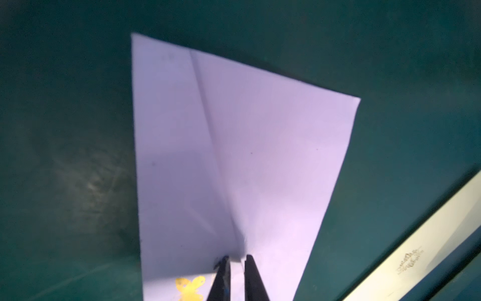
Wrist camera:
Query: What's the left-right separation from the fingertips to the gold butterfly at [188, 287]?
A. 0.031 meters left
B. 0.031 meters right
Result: A.
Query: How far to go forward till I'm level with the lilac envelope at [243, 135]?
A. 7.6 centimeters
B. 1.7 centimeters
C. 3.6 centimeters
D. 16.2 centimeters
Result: B.
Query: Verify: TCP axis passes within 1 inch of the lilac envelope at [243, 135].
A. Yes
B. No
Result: B.
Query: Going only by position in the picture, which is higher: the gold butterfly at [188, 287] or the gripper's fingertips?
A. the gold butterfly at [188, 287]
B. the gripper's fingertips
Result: B.
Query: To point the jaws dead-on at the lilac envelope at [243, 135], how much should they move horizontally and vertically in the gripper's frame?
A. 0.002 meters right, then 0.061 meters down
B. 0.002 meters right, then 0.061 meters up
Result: B.
